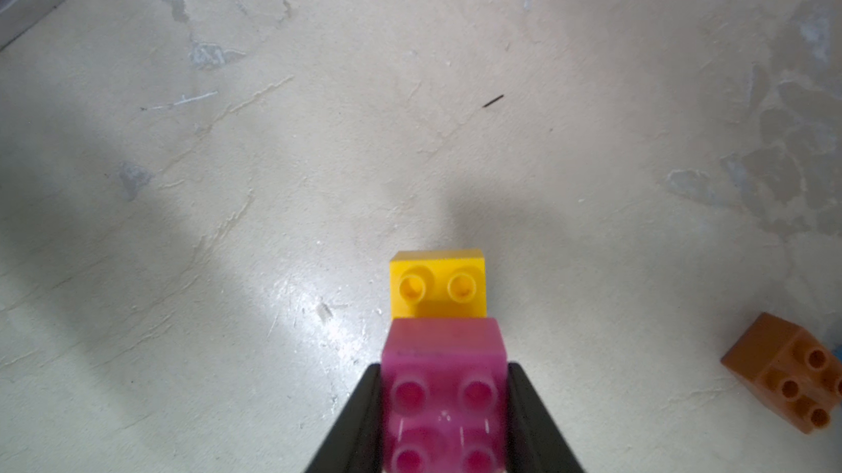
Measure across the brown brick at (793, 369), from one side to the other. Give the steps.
True span ≈ 3.3 cm
Edges: (763, 402), (819, 342)
Span in the image = √((819 - 763)² + (402 - 342)²) = 82 px
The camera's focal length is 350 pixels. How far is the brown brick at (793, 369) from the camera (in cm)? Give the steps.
Distance = focal length · true span / span in the image = 350 · 3.3 / 82 = 14.1 cm
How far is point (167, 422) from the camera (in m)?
0.177
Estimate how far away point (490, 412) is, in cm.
8.4
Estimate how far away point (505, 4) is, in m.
0.173
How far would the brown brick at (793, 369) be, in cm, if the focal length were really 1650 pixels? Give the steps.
Distance = focal length · true span / span in the image = 1650 · 3.3 / 82 = 66.4 cm
